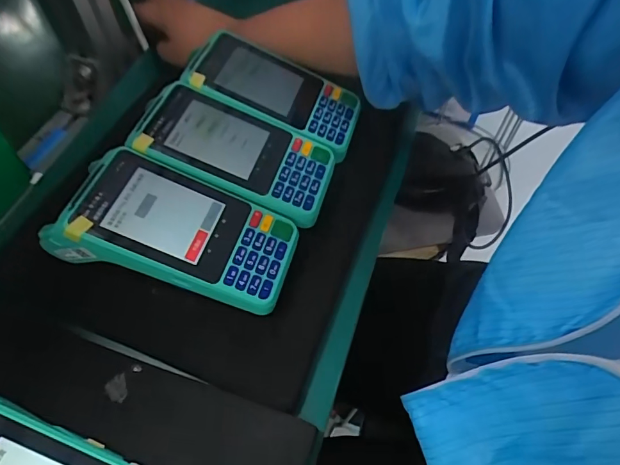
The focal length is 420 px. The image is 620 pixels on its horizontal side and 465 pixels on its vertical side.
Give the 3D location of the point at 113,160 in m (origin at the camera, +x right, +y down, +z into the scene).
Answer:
(-0.138, -0.051, 0.297)

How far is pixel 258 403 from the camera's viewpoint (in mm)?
265

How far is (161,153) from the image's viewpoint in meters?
0.303

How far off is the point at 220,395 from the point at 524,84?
0.940 ft

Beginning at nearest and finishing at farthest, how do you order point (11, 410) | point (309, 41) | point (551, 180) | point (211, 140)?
1. point (11, 410)
2. point (551, 180)
3. point (211, 140)
4. point (309, 41)

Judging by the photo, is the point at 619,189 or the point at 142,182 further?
the point at 142,182

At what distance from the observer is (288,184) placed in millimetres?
322

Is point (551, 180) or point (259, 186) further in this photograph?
point (259, 186)

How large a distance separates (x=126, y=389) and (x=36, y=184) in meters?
0.219

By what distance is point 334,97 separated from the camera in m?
0.382

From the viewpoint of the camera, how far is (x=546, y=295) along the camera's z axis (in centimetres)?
22.1

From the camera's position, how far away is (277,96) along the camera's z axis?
372mm

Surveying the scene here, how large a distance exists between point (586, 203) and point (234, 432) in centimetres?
23.6

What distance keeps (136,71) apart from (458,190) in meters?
0.474

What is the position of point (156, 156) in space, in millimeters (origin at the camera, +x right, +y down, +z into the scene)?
(-110, -54, 303)

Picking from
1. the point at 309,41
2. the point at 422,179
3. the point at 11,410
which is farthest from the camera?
the point at 422,179

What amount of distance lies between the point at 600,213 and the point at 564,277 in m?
0.037

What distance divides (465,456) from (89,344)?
0.241m

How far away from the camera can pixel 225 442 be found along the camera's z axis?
0.252 metres

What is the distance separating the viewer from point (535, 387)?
7.19 inches

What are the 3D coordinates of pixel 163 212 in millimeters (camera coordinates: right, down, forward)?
(-100, -14, 289)

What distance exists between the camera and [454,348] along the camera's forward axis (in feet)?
0.876

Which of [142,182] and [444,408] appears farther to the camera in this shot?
[142,182]
